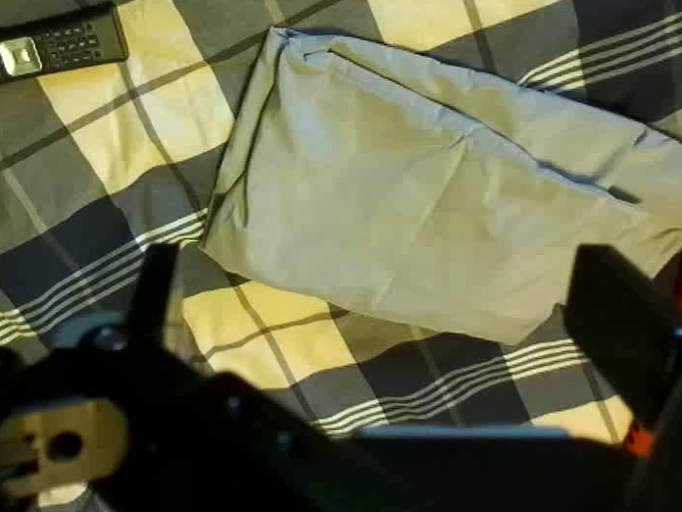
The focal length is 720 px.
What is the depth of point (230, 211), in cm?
71.5
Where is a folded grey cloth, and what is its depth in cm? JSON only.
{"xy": [425, 181], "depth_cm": 68.9}
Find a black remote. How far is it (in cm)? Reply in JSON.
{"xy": [24, 49], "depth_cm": 65.6}
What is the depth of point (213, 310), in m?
0.784
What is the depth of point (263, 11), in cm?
63.7
